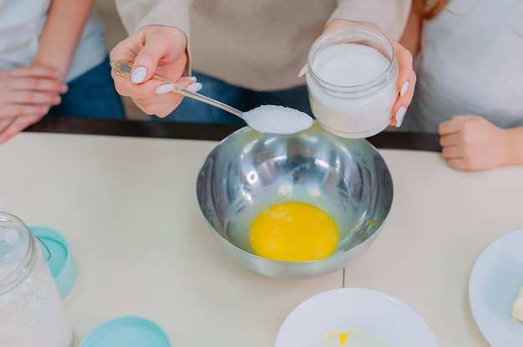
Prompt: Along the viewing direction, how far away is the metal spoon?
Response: about 832 mm

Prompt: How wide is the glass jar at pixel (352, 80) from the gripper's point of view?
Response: about 80 mm

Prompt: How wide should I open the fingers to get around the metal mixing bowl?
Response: about 200 mm

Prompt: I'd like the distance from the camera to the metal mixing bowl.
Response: about 897 mm

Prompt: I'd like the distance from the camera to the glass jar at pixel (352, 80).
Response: about 751 mm

